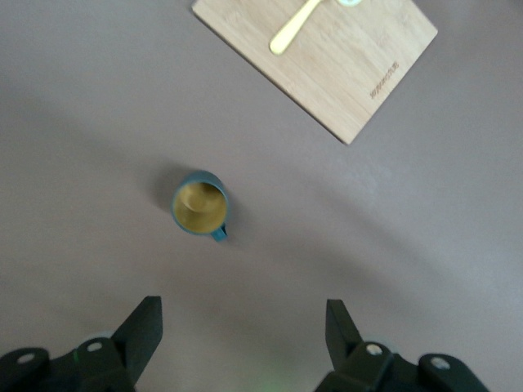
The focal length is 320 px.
Would the cup have to move leftward in the image to sit directly above or below the handle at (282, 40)?
no

Which would a vertical shutter slit moving right-to-left across the frame expose last, the handle or the cup?
the cup

If a banner gradually covered the image from the bottom up, which of the handle or the cup would be hidden first?
the cup

If objects were handed over in order from the top of the image to the bottom, which of the handle or the cup would be handed over first?
the handle

